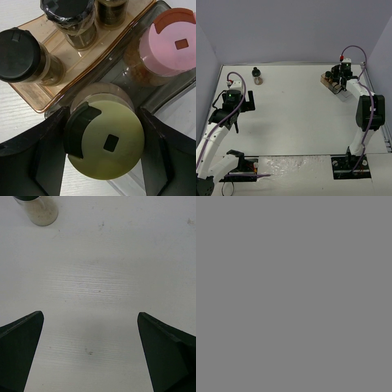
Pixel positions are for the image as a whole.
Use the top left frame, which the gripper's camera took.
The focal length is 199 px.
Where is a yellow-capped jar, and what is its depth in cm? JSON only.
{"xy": [107, 146], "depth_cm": 11.8}
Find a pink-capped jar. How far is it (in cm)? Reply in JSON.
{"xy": [176, 40], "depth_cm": 14.1}
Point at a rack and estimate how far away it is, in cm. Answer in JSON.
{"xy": [33, 98], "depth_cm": 18.6}
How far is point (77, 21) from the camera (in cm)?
14.8
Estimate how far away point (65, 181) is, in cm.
24.2
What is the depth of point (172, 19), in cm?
14.2
